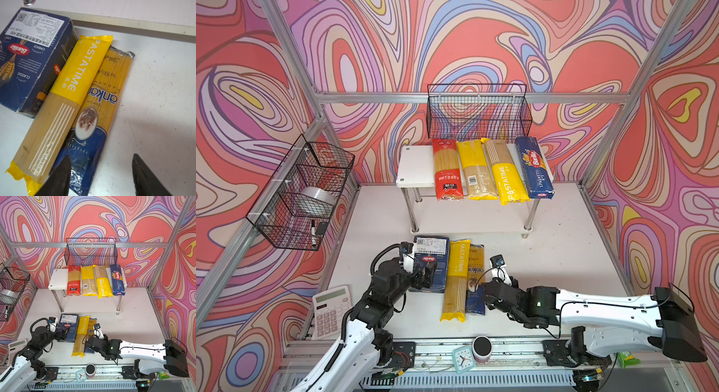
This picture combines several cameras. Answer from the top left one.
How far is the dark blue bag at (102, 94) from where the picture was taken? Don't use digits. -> twenty-two centimetres
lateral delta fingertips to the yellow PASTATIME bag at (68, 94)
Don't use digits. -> left: six centimetres
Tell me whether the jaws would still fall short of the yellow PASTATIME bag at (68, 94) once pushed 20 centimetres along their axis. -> no
